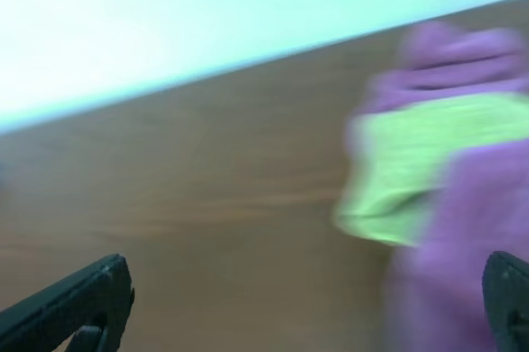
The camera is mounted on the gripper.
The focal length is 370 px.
Is 50cm more than the distance from the fingertips to the green cloth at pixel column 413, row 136?
[a] Yes [b] No
=> [a]
